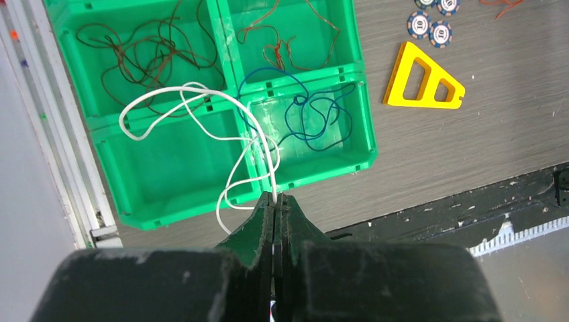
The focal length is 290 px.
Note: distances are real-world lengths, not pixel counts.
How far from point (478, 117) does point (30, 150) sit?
68.0 centimetres

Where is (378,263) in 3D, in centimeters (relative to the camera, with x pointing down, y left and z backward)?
(1.2, -1.1, -3.3)

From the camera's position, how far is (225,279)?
3.2 cm

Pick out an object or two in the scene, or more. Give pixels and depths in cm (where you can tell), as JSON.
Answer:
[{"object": "tray", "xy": [322, 168], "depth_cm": 38.2}, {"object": "white cable", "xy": [270, 168]}]

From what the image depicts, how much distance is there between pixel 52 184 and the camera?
0.414 meters

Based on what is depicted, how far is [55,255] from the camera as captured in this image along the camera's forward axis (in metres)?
0.385

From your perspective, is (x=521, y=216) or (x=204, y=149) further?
(x=521, y=216)

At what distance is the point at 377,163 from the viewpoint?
46.2cm

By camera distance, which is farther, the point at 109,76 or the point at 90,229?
the point at 90,229

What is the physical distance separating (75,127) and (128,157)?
3.22 inches

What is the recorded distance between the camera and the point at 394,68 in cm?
44.0

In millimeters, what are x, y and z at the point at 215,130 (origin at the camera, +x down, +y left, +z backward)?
(-43, 96, -404)

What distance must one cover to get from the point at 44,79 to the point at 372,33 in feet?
1.484

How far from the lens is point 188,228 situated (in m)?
0.419

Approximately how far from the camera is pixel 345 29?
14.91 inches

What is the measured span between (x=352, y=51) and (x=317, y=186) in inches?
7.82

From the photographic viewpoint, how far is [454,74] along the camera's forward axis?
467mm

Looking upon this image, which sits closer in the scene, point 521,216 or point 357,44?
point 357,44
